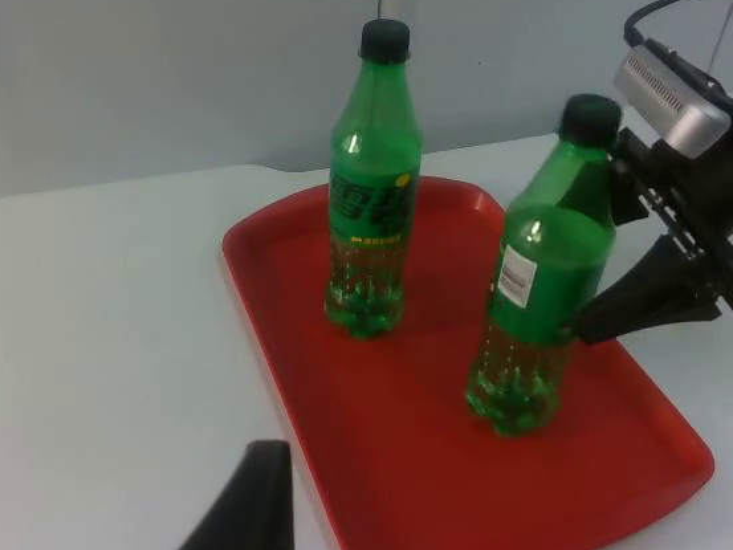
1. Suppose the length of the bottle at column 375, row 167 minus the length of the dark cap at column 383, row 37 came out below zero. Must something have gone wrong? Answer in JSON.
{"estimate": "yes"}
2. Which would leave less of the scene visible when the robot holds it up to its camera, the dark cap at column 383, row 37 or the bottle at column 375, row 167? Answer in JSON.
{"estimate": "the bottle"}
